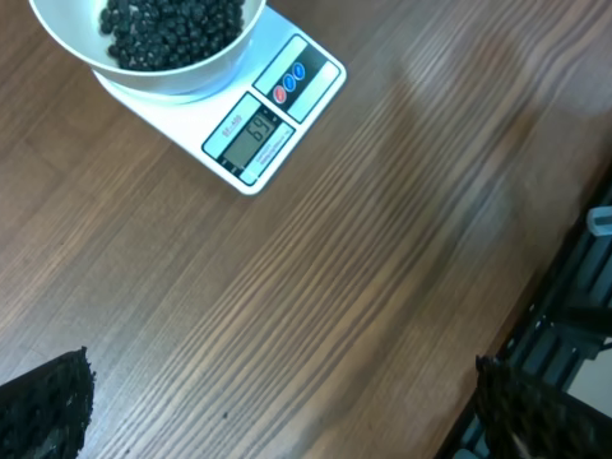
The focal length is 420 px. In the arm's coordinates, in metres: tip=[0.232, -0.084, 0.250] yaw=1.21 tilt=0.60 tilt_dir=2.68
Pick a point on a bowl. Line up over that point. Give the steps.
Bowl: pixel (166, 79)
Spot straight below the gripper: (271, 314)
Offset right in the picture ≈ -0.076 m
Offset up in the picture ≈ 0.163 m
Picture right, in the arm's axes = (cos(yaw), sin(yaw)) = (cos(1.21), sin(1.21)) = (0.353, 0.936)
Picture up, in the arm's axes = (-sin(yaw), cos(yaw)) = (-0.936, 0.353)
Move = offset right × picture right + offset up × picture up = -0.076 × (0.353, 0.936) + 0.163 × (-0.936, 0.353) = (-0.179, -0.014) m
New position = tip + move = (0.232, -0.084) + (-0.179, -0.014) = (0.053, -0.098) m
Distance to move = √((-0.179)² + (-0.014)²) = 0.180 m
Lined up before the move (within 0.02 m)? 0.180 ≥ 0.02, so no
